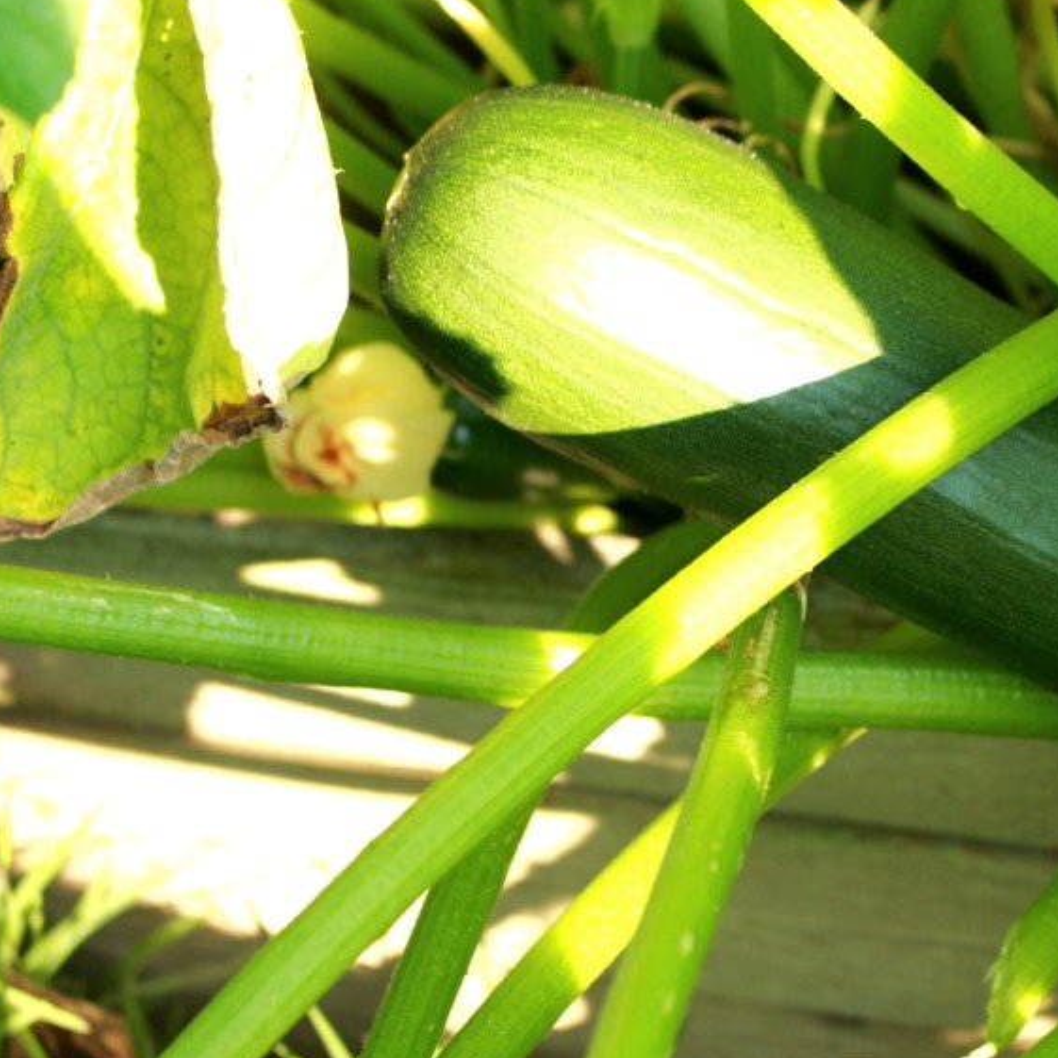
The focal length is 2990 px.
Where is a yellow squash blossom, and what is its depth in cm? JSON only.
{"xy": [363, 427], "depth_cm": 85.3}
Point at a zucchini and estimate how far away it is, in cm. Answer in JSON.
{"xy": [1019, 532], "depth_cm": 70.5}
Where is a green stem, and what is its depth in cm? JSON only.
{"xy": [525, 776], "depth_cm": 59.8}
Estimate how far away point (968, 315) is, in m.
0.724
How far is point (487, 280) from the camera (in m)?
0.698
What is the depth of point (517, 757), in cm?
59.7
